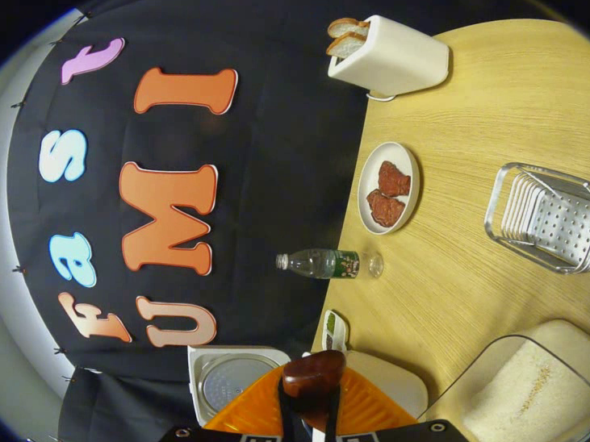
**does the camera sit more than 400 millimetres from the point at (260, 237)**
yes

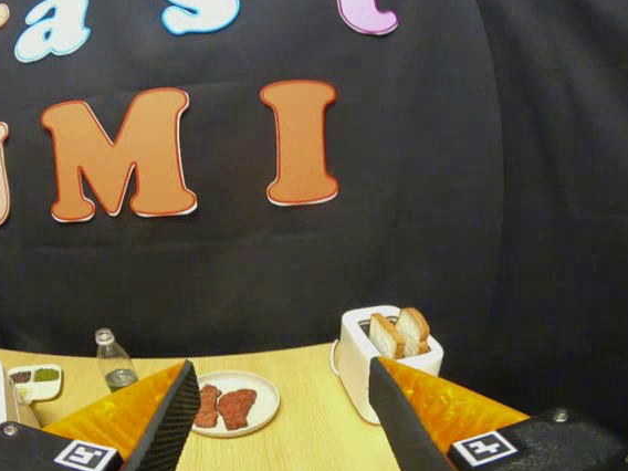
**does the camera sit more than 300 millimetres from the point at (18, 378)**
yes

